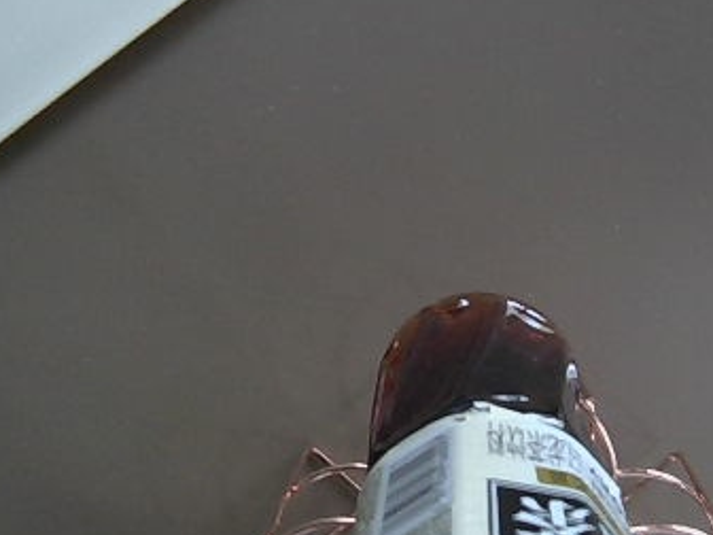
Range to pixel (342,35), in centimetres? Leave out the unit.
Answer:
46.3
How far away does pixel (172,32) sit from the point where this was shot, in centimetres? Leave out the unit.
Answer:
46.7
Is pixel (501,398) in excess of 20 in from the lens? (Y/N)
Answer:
N
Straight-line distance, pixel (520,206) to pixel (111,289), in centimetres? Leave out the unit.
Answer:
20.4
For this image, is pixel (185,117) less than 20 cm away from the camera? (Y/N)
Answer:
N
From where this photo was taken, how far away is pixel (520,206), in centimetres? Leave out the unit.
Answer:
47.1
